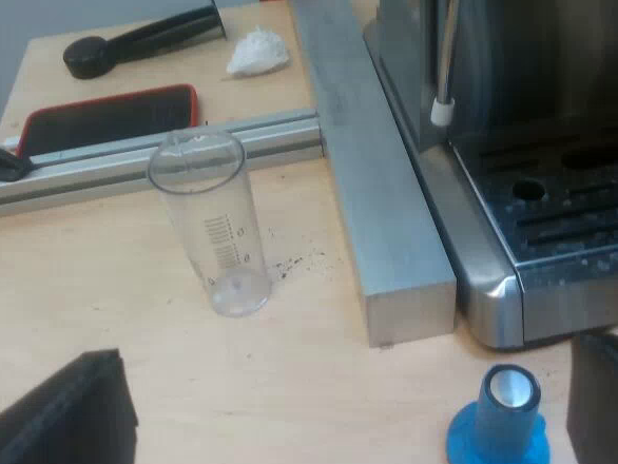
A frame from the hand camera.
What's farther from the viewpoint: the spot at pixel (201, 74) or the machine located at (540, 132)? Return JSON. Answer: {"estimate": "spot at pixel (201, 74)"}
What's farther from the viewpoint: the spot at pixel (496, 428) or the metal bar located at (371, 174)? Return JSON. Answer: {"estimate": "metal bar located at (371, 174)"}
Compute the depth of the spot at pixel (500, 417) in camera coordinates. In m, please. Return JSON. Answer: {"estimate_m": 0.276}
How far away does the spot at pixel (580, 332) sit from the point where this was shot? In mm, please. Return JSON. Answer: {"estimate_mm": 355}
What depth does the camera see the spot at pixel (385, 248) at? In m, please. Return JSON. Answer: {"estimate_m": 0.363}
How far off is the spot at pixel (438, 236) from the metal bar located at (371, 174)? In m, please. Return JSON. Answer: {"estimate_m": 0.069}
